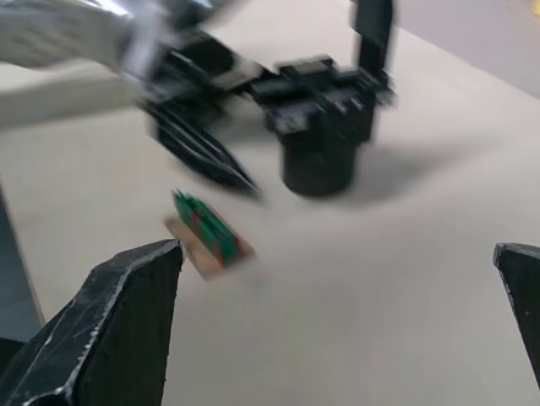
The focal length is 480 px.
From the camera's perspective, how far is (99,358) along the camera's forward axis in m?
0.066

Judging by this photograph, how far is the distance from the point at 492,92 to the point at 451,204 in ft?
0.501

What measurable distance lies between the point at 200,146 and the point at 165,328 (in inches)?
7.69

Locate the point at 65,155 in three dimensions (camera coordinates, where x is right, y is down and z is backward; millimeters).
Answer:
(-127, -30, -311)

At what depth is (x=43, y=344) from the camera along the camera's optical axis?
0.215ft

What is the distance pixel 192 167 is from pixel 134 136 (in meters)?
0.064

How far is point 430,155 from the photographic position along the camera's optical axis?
0.307 metres

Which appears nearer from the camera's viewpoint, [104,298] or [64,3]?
[104,298]

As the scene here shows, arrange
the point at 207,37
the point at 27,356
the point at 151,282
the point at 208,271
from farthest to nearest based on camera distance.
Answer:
the point at 207,37
the point at 208,271
the point at 151,282
the point at 27,356

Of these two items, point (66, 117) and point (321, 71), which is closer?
point (321, 71)

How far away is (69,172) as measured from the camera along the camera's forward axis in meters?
0.297

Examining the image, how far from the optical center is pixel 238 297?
225 millimetres

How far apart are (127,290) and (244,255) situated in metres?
0.169

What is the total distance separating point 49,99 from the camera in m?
0.364

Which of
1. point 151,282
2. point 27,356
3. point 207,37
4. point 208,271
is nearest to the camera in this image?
point 27,356

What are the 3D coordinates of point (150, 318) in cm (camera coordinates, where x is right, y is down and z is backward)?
(-2.0, 2.0, -8.4)

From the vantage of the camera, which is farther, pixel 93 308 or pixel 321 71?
pixel 321 71

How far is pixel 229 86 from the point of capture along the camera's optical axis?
12.12 inches

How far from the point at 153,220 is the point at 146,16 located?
0.391 ft

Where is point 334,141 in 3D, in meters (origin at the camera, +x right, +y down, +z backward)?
(0.034, -0.032, -0.250)

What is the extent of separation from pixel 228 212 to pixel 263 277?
5.1 centimetres

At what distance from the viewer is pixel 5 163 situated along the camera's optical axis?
1.001 ft

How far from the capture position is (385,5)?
0.234 metres
